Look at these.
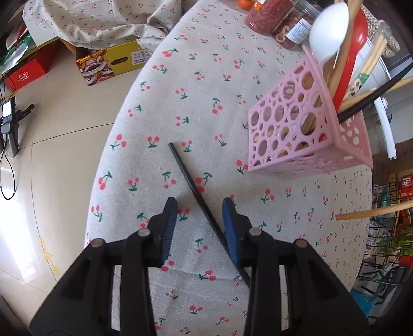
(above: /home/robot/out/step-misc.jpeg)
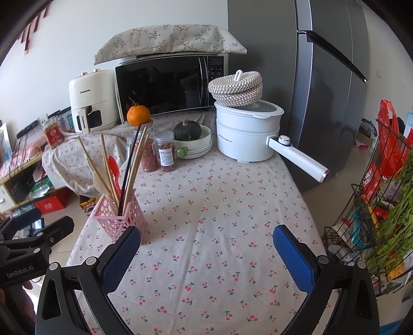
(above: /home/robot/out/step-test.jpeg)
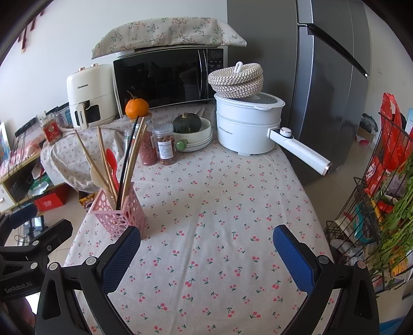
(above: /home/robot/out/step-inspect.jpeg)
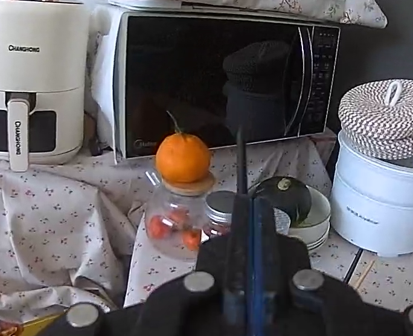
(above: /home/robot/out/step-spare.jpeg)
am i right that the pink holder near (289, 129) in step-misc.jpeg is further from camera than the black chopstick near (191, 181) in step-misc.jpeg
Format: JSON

{"result": false}

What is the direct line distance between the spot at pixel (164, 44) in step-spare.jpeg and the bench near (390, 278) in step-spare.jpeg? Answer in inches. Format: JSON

{"result_in": 20.9}

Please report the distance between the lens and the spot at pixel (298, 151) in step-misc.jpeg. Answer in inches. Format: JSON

{"result_in": 3.3}

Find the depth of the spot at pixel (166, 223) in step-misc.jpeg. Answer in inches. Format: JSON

{"result_in": 3.4}

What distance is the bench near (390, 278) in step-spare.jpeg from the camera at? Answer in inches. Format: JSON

{"result_in": 21.6}

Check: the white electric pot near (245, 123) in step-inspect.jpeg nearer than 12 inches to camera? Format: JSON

{"result": false}

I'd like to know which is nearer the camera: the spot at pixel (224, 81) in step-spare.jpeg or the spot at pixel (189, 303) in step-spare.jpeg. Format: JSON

{"result": "spot at pixel (189, 303) in step-spare.jpeg"}

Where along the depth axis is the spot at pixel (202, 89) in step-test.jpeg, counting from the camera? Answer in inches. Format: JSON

{"result_in": 23.1}

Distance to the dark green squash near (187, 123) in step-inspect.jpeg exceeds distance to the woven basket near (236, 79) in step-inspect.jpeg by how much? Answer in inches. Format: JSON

{"result_in": 5.4}

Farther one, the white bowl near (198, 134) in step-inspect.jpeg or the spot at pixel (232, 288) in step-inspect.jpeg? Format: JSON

{"result": "white bowl near (198, 134) in step-inspect.jpeg"}

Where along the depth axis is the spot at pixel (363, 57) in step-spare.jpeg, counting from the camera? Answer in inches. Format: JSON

{"result_in": 33.4}

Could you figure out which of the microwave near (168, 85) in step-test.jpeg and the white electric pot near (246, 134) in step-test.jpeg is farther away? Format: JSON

{"result": "microwave"}

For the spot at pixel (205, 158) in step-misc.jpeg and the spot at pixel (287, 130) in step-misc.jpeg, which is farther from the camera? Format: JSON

{"result": "spot at pixel (205, 158) in step-misc.jpeg"}

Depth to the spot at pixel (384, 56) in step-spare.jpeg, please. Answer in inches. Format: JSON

{"result_in": 31.1}

